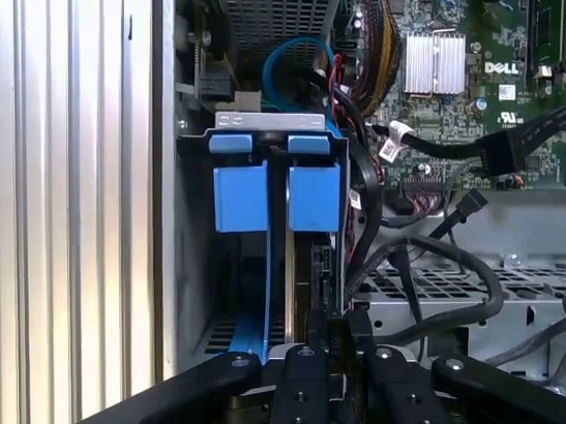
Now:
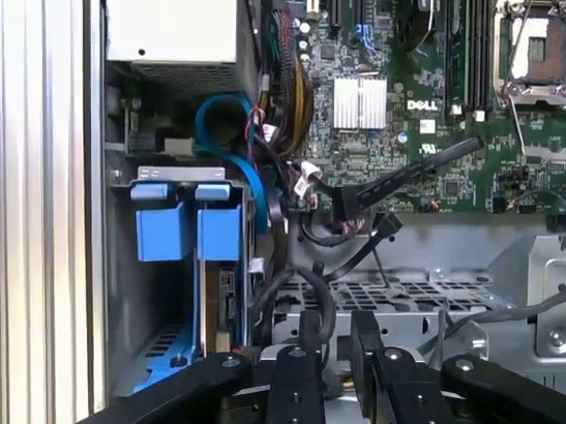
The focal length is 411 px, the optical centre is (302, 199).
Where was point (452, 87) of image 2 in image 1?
[539, 46]
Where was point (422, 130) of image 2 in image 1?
[501, 97]
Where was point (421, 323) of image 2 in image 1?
[525, 312]
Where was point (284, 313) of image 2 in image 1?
[365, 302]
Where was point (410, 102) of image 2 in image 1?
[488, 65]
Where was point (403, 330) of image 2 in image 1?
[504, 321]
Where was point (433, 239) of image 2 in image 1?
[509, 220]
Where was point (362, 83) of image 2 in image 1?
[438, 41]
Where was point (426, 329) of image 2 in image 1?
[532, 319]
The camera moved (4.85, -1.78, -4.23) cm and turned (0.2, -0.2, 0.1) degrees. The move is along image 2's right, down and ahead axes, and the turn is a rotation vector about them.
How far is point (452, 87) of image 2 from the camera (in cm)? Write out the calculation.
Match in image 1: (539, 46)
Lens distortion: small
Corrected for the turn = (539, 46) rotated by (-0.2, 0.2, -0.1) degrees = (540, 47)
Shift in x = 540 − 452 = 88 px
Pixels from centre = 540 − 302 = 238 px
Depth = (focal length × move right − pixels from centre × move ahead) / shift = (411 × 4.85 − 238 × (-4.23)) / 88 = (1993.35 − (-1006.74)) / 88 = 3000.09 / 88 = 34.1 cm
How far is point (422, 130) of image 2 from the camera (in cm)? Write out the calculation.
Match in image 1: (501, 97)
Lens distortion: small
Corrected for the turn = (501, 97) rotated by (-0.2, 0.2, -0.1) degrees = (502, 98)
Shift in x = 502 − 422 = 80 px
Pixels from centre = 502 − 302 = 200 px
Depth = (focal length × move right − pixels from centre × move ahead) / shift = (411 × 4.85 − 200 × (-4.23)) / 80 = (1993.35 − (-846)) / 80 = 2839.35 / 80 = 35.5 cm
